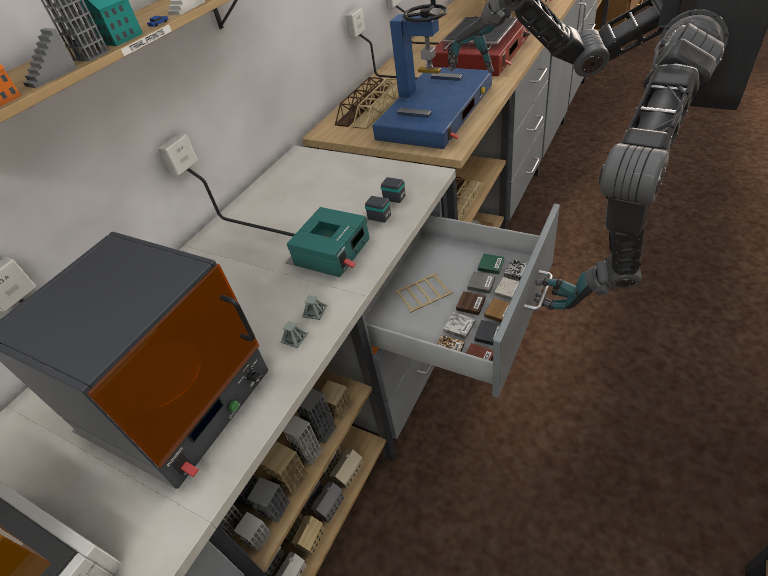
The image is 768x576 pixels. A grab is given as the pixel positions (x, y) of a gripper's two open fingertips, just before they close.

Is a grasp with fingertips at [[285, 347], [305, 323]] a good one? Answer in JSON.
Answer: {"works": true}

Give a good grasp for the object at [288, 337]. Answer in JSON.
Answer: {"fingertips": [[283, 346], [301, 323]]}

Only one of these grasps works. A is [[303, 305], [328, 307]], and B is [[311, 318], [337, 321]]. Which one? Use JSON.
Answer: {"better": "A", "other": "misses"}

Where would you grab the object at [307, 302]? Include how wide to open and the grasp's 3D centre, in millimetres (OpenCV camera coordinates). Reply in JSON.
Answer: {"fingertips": [[298, 317], [325, 298]], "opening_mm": 82, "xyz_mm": [-177, 48, 1248]}

